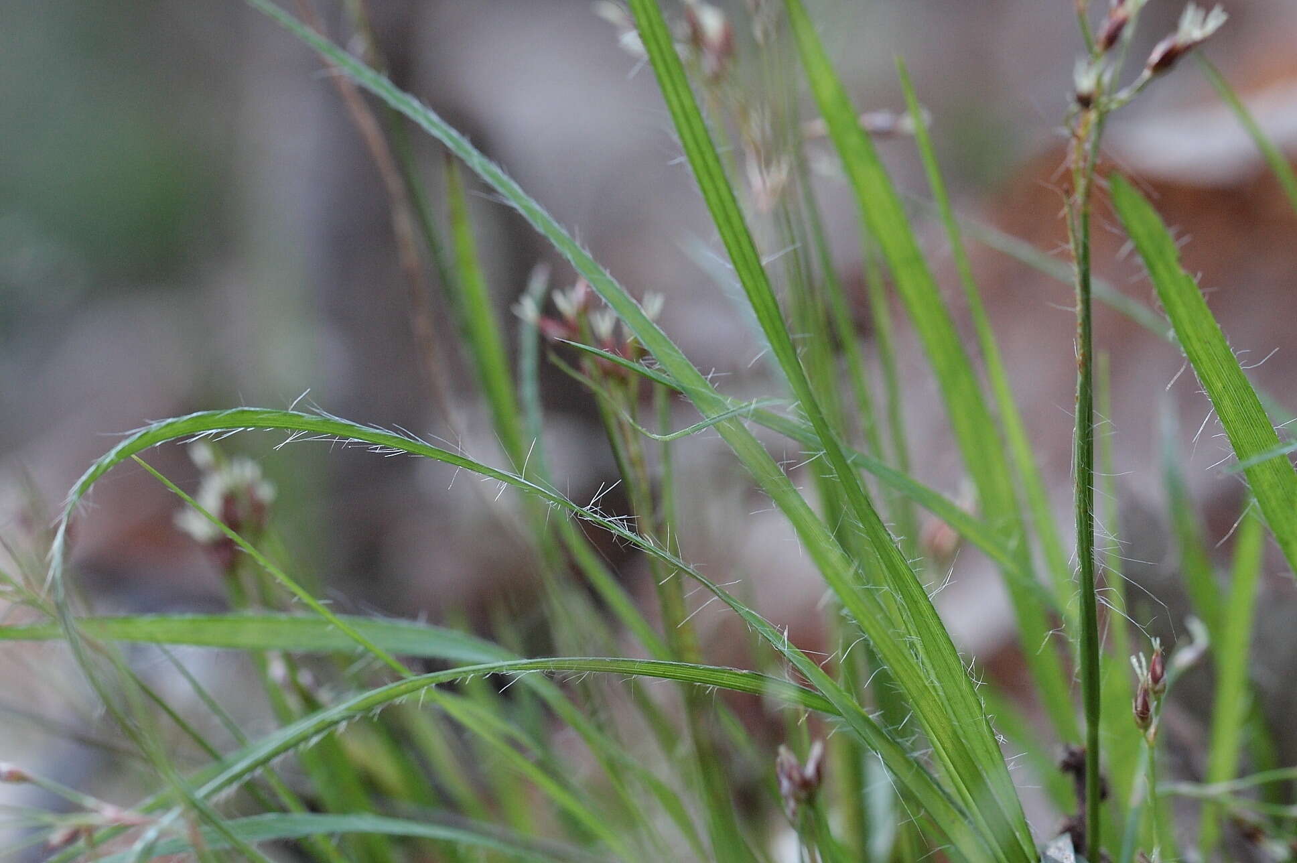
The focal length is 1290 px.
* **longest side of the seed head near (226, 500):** 11 millimetres.
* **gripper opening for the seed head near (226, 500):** 8 millimetres.
